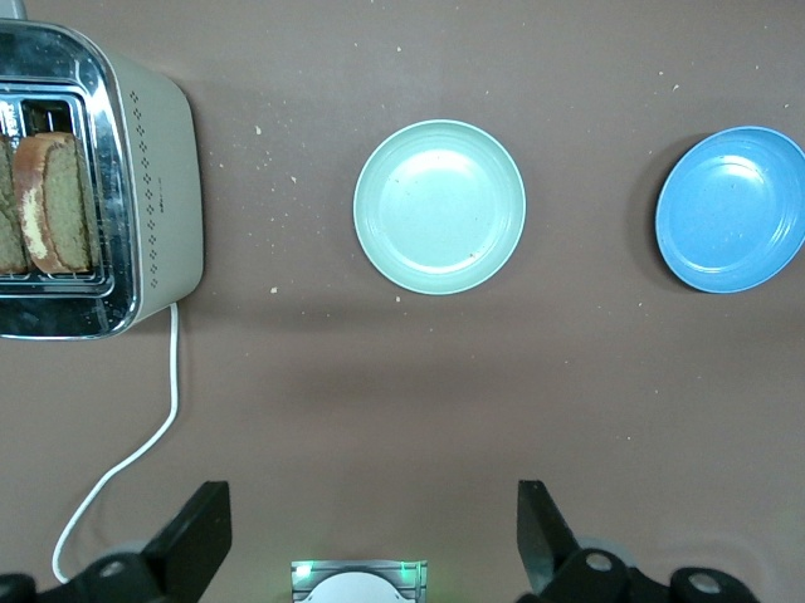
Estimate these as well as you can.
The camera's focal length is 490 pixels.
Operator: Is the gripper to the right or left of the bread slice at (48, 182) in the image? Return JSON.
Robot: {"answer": "right"}
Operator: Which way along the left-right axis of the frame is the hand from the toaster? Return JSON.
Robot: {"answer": "right"}
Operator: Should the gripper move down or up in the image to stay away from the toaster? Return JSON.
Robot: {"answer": "down"}
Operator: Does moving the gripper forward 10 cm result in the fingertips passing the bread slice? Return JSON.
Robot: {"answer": false}
